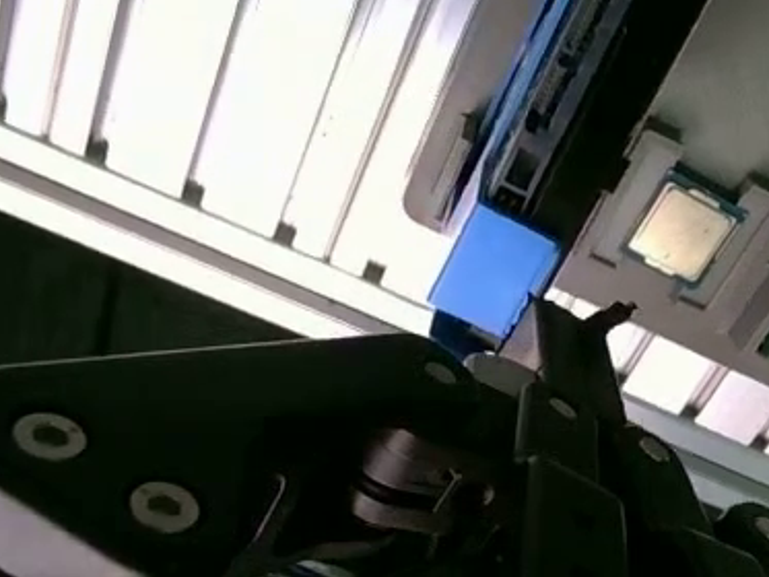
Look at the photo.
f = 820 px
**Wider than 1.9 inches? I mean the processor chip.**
no

